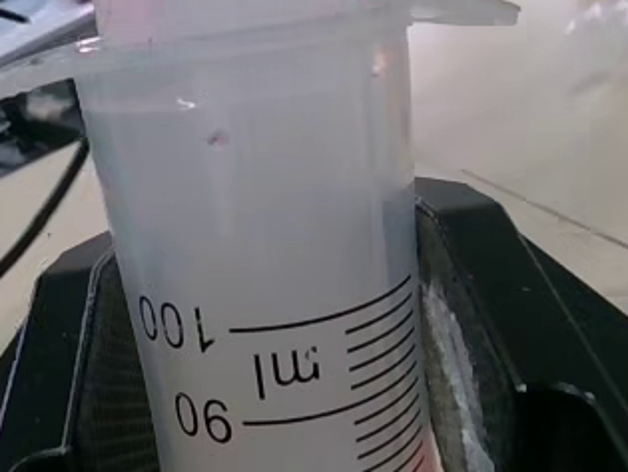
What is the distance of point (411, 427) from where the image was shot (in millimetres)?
86

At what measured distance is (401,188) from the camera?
0.08 m

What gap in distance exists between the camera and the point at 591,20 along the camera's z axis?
1.833ft

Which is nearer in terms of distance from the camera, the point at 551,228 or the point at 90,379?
the point at 90,379

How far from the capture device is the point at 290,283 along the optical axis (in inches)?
2.95

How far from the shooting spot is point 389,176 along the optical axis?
0.08 meters

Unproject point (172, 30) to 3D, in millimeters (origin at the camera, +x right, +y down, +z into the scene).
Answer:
(-14, -20, 74)

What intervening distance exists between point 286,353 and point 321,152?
0.02 meters

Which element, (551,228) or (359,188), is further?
(551,228)

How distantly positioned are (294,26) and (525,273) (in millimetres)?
30

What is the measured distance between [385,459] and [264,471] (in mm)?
13

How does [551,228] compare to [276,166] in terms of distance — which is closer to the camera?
[276,166]

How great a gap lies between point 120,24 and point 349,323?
0.121 ft

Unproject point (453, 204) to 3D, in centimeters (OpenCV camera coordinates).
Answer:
(1.4, -0.3, 8.3)

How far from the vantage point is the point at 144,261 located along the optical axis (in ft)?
0.25

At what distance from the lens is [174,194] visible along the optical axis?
0.07 m

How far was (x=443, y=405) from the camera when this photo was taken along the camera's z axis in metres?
0.08

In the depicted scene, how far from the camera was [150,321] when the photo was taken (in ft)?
0.26

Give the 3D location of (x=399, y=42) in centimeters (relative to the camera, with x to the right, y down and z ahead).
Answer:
(0.8, -1.9, 7.7)
